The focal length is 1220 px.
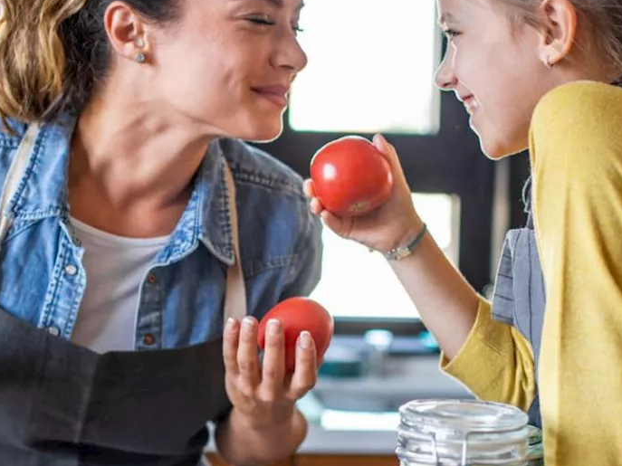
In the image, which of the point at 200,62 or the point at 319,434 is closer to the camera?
the point at 200,62

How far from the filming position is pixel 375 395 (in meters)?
2.56

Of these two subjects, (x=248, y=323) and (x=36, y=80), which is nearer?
(x=248, y=323)

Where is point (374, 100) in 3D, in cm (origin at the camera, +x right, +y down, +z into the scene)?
(14, -30, 275)

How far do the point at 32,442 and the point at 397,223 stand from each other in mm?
526

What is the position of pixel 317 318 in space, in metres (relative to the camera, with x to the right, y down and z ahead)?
(0.01, 0.09, 1.25)

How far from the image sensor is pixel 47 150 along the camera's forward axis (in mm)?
1430

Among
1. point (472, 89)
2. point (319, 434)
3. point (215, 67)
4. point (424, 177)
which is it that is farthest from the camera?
point (424, 177)

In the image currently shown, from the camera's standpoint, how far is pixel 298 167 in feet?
8.94

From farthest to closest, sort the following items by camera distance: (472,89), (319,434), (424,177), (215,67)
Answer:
(424,177) → (319,434) → (215,67) → (472,89)

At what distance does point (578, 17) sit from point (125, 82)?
604 millimetres

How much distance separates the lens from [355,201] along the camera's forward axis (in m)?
1.17

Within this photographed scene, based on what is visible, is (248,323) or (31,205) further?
(31,205)

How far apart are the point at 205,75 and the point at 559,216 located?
23.9 inches

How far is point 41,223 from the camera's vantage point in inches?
55.5

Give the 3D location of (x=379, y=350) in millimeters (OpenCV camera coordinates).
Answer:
(146, 250, 2604)

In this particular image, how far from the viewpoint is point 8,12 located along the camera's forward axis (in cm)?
145

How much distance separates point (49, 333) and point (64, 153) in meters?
0.22

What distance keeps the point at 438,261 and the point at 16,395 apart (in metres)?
0.54

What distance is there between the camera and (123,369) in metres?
1.38

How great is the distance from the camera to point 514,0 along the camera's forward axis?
40.5 inches

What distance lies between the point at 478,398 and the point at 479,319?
0.07m

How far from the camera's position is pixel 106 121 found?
1.46m
